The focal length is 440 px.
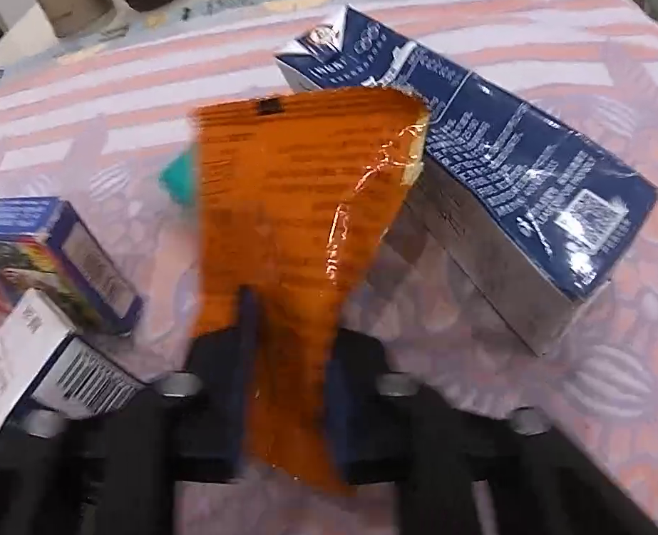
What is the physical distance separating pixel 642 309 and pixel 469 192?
8.7cm

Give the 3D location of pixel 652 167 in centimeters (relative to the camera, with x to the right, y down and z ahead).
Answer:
(14.2, -3.5, 14.9)

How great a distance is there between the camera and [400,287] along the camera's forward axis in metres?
0.150

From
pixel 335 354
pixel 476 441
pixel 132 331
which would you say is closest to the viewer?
pixel 476 441

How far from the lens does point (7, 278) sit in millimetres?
134

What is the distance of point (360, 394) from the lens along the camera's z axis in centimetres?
8.3

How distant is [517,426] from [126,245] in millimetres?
169

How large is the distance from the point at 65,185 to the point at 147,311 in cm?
10.9

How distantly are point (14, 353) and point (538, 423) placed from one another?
136mm

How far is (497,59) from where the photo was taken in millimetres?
198

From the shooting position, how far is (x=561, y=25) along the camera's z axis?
0.678ft

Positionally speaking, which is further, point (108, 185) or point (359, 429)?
point (108, 185)

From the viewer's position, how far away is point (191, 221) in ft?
0.595

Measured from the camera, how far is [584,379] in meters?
0.120

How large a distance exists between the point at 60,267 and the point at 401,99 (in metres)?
0.114

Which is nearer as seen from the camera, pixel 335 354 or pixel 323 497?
pixel 335 354

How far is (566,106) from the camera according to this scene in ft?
0.572

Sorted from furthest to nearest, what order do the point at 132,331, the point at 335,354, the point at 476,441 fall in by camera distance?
1. the point at 132,331
2. the point at 335,354
3. the point at 476,441

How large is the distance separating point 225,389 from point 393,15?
24.5cm

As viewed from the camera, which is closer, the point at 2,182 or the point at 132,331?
the point at 132,331

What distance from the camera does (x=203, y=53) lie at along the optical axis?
0.844 feet

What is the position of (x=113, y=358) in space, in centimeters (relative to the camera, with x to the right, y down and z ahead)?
(-8.1, 3.8, 15.3)

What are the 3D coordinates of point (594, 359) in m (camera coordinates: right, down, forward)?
(0.086, 0.033, 0.122)
